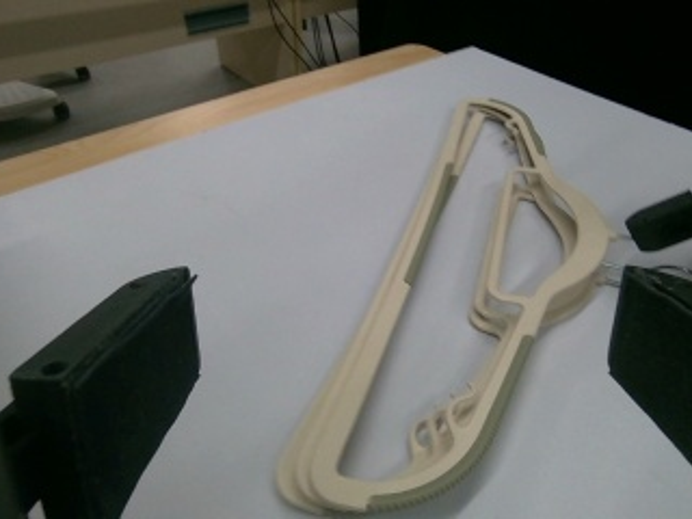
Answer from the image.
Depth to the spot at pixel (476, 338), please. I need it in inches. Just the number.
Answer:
10.8
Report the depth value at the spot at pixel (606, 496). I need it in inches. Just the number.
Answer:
8.3
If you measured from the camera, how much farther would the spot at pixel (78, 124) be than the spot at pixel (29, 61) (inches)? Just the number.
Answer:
18.2
